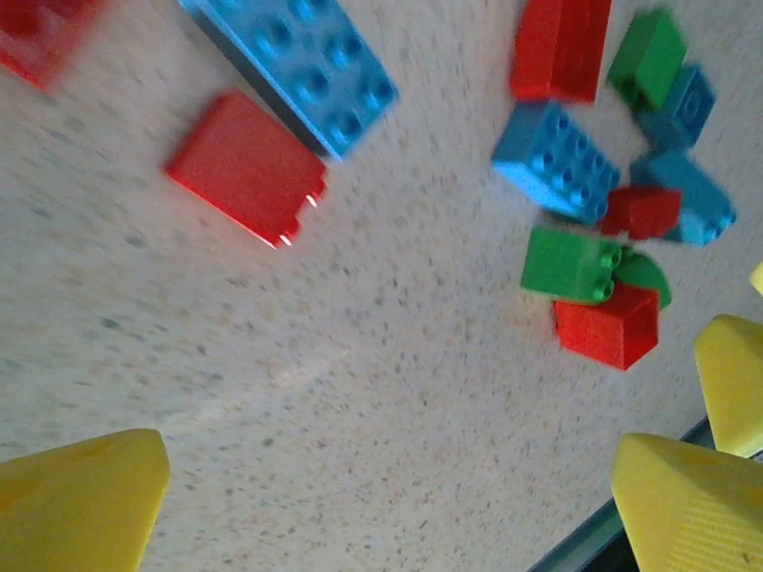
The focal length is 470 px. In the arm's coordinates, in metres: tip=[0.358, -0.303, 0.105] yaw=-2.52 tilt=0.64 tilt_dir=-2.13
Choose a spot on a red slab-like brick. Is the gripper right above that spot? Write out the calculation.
Red slab-like brick: pixel (244, 167)
Going straight down, the gripper lands at: (247, 331)
Gap right in the image ≈ -0.001 m
Gap up in the image ≈ 0.056 m
Image right, in the arm's axes = (cos(yaw), sin(yaw)) = (cos(-2.52), sin(-2.52)) = (-0.813, -0.582)
Image up, in the arm's axes = (-sin(yaw), cos(yaw)) = (0.582, -0.813)
Move = gap right · image right + gap up · image up = -0.001 · (-0.813, -0.582) + 0.056 · (0.582, -0.813) = (0.033, -0.045) m
Target = tip + move = (0.358, -0.303) + (0.033, -0.045) = (0.391, -0.348) m
Length of the move = √(0.033² + (-0.045)²) = 0.056 m
Lined up (within 0.02 m)? 0.056 ≥ 0.02, so no
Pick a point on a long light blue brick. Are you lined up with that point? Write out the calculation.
Long light blue brick: pixel (304, 61)
Going straight down, the gripper lands at: (247, 331)
Gap right in the image ≈ 0.017 m
Gap up in the image ≈ 0.087 m
Image right, in the arm's axes = (cos(yaw), sin(yaw)) = (cos(-2.52), sin(-2.52)) = (-0.813, -0.582)
Image up, in the arm's axes = (-sin(yaw), cos(yaw)) = (0.582, -0.813)
Move = gap right · image right + gap up · image up = 0.017 · (-0.813, -0.582) + 0.087 · (0.582, -0.813) = (0.037, -0.081) m
Target = tip + move = (0.358, -0.303) + (0.037, -0.081) = (0.395, -0.384) m
Length of the move = √(0.037² + (-0.081)²) = 0.089 m
Lined up (within 0.02 m)? 0.089 ≥ 0.02, so no
